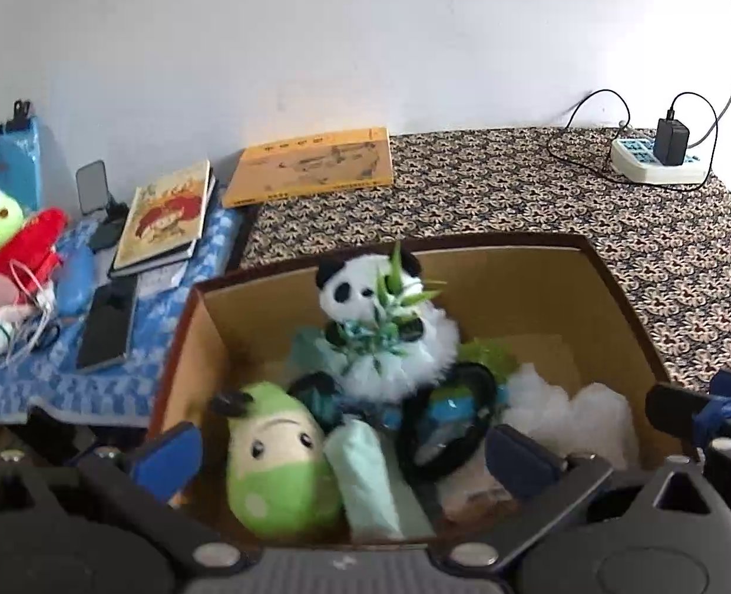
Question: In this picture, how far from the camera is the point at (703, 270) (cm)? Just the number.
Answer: 41.2

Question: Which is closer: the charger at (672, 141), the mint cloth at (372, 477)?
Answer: mint cloth

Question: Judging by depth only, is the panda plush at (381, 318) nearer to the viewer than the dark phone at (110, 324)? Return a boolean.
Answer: True

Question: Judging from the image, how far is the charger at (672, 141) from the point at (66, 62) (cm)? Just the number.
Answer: 98.3

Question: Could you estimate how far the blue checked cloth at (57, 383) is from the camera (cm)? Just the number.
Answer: 42.0

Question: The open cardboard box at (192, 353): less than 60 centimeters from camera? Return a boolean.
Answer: True

